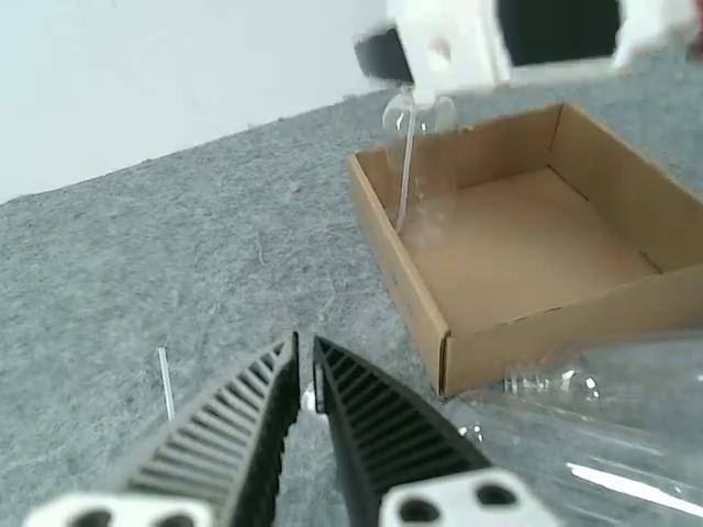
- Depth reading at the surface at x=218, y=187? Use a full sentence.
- Along the camera's viewing axis, the surface at x=218, y=187 is 45.9 cm out.
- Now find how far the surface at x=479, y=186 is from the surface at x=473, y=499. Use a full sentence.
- The surface at x=479, y=186 lies at a distance from the surface at x=473, y=499 of about 35.3 cm.
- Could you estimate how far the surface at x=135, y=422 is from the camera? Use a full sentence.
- The z-distance from the camera to the surface at x=135, y=422 is 29.9 cm.
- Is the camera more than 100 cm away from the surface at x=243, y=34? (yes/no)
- no
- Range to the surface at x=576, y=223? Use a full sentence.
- The z-distance from the camera to the surface at x=576, y=223 is 35.9 cm.
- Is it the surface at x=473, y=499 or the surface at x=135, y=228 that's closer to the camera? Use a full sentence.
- Between the surface at x=473, y=499 and the surface at x=135, y=228, the one closer to the camera is the surface at x=473, y=499.
